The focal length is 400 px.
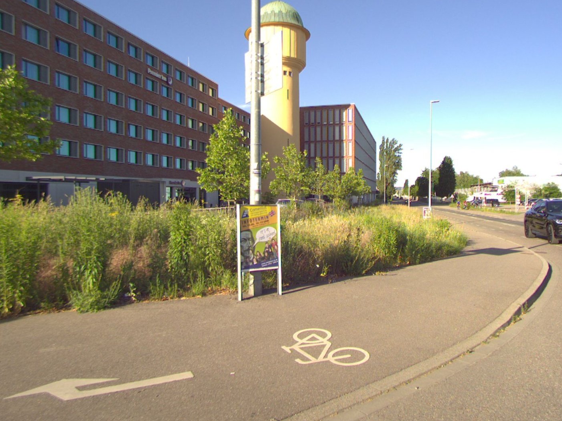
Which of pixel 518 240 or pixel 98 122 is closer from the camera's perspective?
pixel 518 240

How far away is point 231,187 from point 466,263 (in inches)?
433

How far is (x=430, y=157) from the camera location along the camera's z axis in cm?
2802

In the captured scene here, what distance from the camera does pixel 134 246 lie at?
6.79 metres

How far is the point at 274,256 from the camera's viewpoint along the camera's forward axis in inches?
268

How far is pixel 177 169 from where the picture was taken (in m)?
55.5

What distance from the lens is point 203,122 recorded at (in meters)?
62.7

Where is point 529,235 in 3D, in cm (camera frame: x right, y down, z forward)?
(1153, 113, 1824)

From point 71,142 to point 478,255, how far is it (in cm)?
3832

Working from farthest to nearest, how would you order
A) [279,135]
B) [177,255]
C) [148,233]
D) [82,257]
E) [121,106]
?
1. [279,135]
2. [121,106]
3. [148,233]
4. [177,255]
5. [82,257]

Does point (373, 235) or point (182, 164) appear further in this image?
point (182, 164)

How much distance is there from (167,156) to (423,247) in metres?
48.7

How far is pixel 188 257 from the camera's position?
6.32 m

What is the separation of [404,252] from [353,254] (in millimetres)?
2192

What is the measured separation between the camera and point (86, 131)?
131 ft

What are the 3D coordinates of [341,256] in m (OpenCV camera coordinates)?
(1.09, 0.79, 7.15)

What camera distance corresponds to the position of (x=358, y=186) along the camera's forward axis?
55358 mm

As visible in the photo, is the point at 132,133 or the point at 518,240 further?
the point at 132,133

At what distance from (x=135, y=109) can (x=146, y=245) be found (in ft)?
146

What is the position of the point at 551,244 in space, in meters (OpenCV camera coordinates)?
(9.81, 1.20, 14.29)

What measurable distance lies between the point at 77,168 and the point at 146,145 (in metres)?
11.2

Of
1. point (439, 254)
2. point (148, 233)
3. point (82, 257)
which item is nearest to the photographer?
point (82, 257)

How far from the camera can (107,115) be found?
42489 mm
